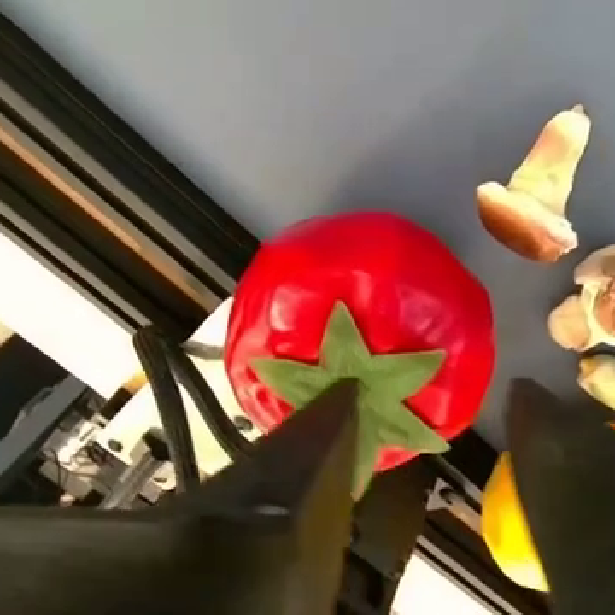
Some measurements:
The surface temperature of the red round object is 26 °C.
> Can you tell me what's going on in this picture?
A wrist or gripper camera looks past dark gripper fingers at a shiny red tomato-like object with a green star-shaped top, with mushroom-like pieces and something yellow nearby.
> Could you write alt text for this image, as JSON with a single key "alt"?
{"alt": "A red tomato-like object with a green leafy top near dark gripper fingers, beside mushroom-like pieces on a grey surface"}
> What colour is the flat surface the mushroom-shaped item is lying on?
Grey
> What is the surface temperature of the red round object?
26 °C
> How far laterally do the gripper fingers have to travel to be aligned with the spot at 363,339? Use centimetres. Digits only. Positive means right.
-1.2
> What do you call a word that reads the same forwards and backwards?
It is called a palindrome.
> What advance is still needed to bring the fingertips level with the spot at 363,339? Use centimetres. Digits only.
1.9
